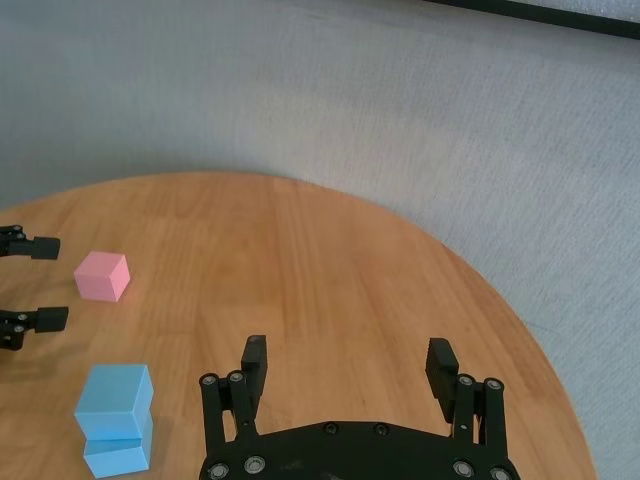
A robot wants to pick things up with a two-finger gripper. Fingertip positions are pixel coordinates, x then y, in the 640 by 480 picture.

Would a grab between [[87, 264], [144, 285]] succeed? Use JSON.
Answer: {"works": true}

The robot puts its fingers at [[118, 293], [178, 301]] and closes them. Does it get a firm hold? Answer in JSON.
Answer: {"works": false, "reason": "finger_hits_object"}

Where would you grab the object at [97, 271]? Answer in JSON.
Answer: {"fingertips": [[56, 285], [145, 295]]}

